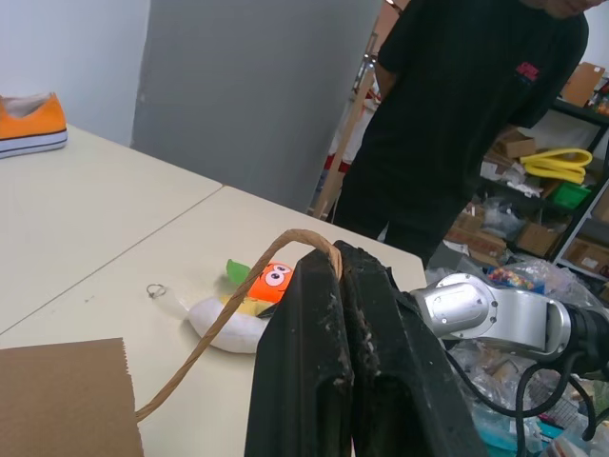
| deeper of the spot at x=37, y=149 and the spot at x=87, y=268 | the spot at x=37, y=149 |
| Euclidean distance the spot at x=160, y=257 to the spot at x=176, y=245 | 3.8 centimetres |
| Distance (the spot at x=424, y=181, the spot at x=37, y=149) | 78.4 centimetres |
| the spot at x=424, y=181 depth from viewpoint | 92.2 centimetres |
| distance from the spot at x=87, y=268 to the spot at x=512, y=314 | 39.9 centimetres |
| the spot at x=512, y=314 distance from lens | 31.7 centimetres |
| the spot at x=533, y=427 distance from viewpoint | 113.7 centimetres |
